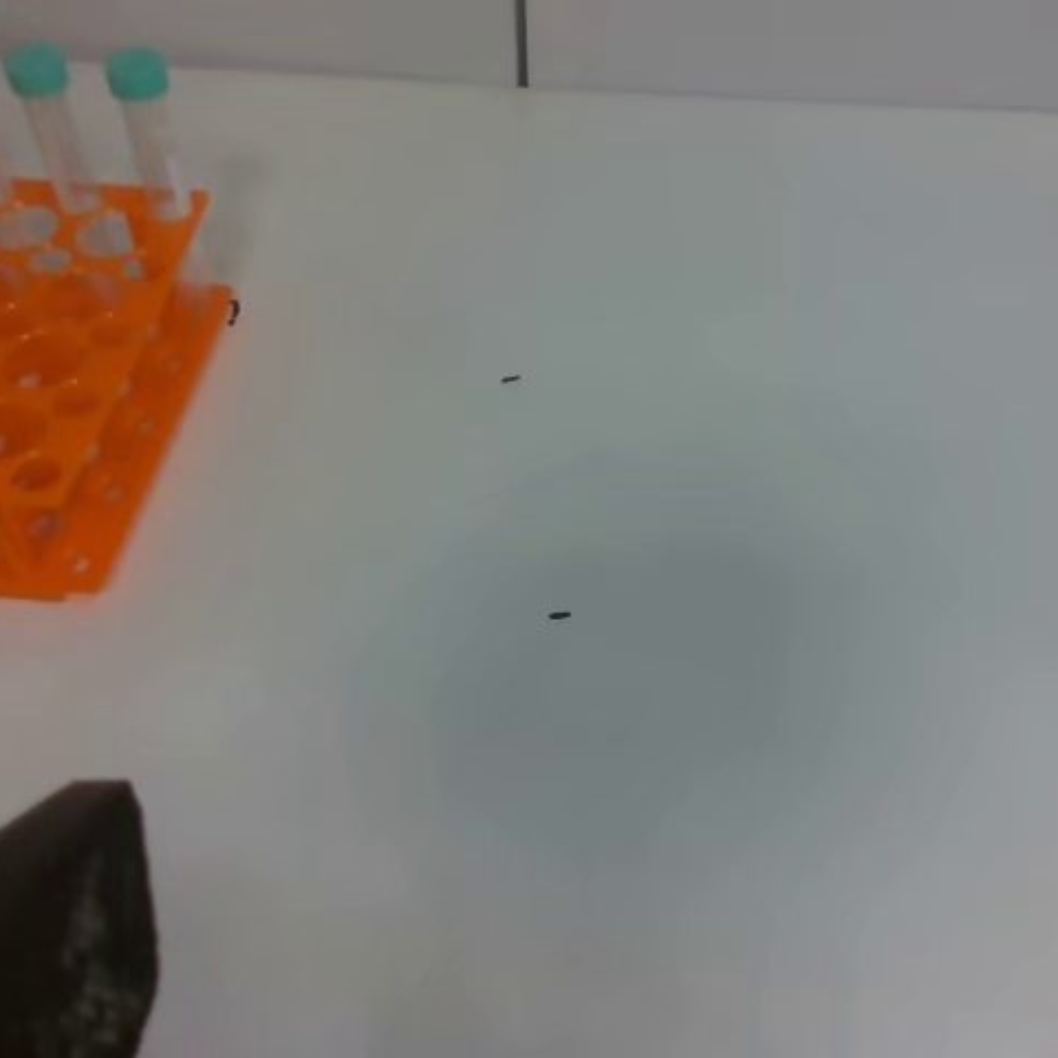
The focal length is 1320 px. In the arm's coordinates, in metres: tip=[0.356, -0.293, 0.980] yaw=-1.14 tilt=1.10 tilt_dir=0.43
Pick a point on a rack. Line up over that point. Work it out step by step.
Rack: pixel (12, 441)
Where the gripper would land: below the picture
Offset right in the picture ≈ -0.203 m
Offset up in the picture ≈ 0.267 m
Picture right, in the arm's axes = (cos(yaw), sin(yaw)) = (cos(-1.14), sin(-1.14)) = (0.418, -0.909)
Picture up, in the arm's axes = (-sin(yaw), cos(yaw)) = (0.909, 0.418)
Move = offset right × picture right + offset up × picture up = -0.203 × (0.418, -0.909) + 0.267 × (0.909, 0.418) = (0.158, 0.296) m
Goal = tip + move = (0.356, -0.293) + (0.158, 0.296) = (0.514, 0.003) m
Length of the move = √(0.158² + 0.296²) = 0.336 m
Lined up to begin with (within 0.02 m)? 0.336 ≥ 0.02, so no
